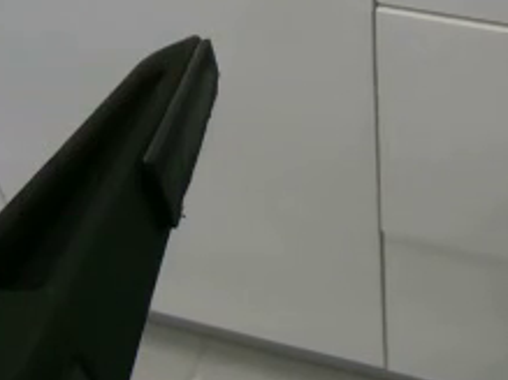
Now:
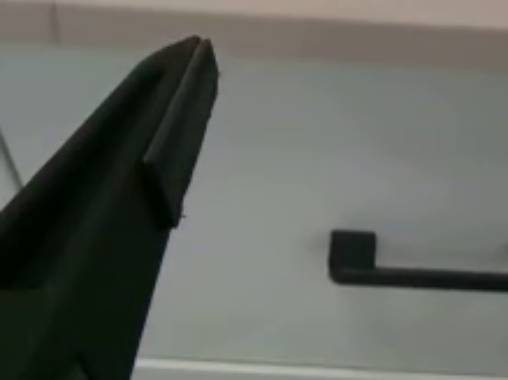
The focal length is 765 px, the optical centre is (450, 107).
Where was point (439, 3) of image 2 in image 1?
out of view
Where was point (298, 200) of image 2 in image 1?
out of view
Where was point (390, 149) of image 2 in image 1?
out of view
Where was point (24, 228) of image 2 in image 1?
on the gripper
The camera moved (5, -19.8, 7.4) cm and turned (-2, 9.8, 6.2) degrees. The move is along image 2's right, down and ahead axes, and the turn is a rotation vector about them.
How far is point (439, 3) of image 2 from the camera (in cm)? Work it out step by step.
Same point in image 1: out of view, so can't triangulate
Depth by eye ≈ 24.0 cm
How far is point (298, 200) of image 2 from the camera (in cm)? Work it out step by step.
Same point in image 1: out of view, so can't triangulate
Depth by eye ≈ 30.2 cm
